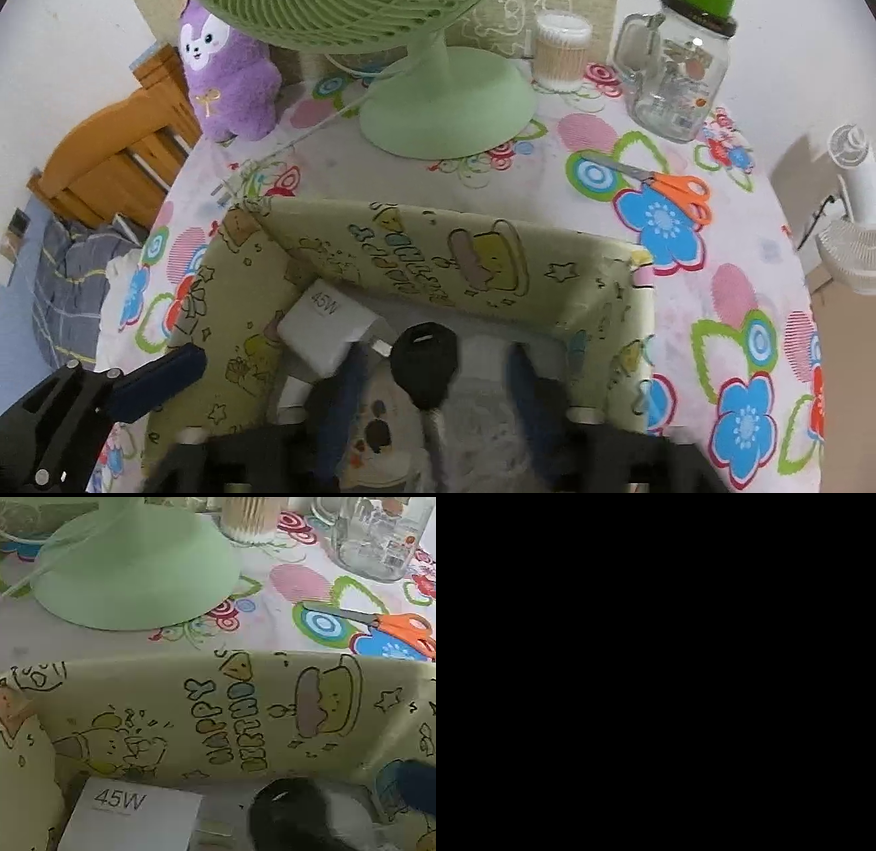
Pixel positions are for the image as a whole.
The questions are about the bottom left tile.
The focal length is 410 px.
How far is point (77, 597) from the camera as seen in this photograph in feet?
0.978

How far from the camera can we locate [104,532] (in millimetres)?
298

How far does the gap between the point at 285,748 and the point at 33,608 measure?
0.749 ft

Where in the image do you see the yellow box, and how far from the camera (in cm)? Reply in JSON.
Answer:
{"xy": [271, 720], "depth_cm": 17.4}

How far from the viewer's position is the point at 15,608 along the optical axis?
0.304 m

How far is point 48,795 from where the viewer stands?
0.155 m

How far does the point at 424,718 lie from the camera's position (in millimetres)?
180

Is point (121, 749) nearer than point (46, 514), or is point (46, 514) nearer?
point (121, 749)

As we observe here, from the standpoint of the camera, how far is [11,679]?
13.5 cm

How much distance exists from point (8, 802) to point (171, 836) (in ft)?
0.225

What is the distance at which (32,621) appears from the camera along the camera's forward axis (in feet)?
0.966

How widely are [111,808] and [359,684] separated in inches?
4.70

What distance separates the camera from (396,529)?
0.333m

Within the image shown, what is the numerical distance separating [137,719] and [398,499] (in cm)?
30.4

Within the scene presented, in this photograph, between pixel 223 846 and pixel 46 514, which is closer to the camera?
pixel 223 846

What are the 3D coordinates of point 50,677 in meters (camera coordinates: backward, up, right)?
(-0.138, 0.000, -0.058)

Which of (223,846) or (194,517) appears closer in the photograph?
(223,846)

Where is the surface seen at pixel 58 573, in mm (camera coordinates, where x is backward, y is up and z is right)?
(-307, 86, -121)
